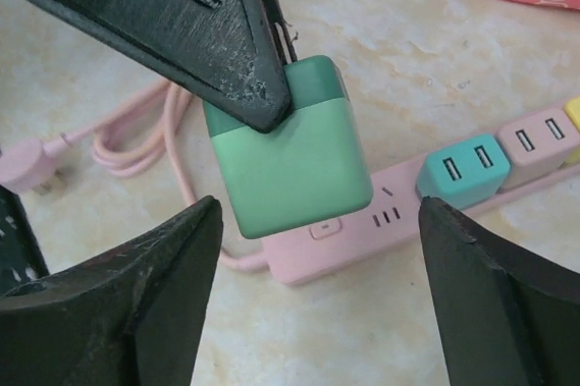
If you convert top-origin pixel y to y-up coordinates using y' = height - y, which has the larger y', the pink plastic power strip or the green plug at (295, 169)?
the green plug
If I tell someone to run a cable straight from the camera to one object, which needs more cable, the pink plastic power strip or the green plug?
the pink plastic power strip
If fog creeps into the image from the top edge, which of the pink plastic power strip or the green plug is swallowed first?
the green plug
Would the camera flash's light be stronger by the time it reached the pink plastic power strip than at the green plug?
no
